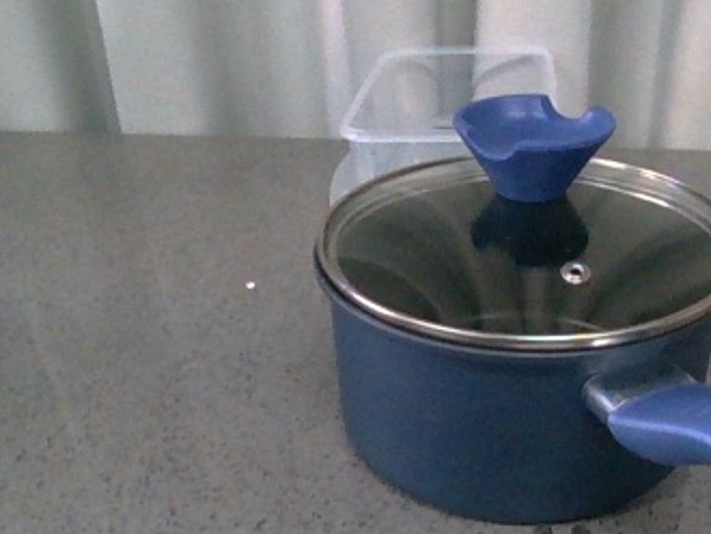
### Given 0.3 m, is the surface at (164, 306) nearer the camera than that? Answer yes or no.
No

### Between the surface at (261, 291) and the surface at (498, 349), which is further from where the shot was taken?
The surface at (261, 291)

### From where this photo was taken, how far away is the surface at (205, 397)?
0.420 m

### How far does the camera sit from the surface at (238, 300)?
0.507 m

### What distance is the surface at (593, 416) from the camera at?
0.289 m

